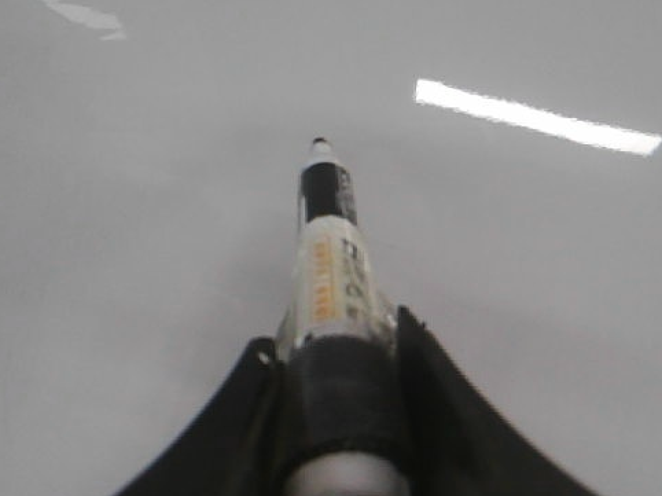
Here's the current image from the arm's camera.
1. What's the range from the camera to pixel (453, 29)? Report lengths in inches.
9.2 inches
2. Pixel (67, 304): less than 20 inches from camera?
yes
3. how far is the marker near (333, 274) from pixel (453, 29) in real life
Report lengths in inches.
5.6 inches
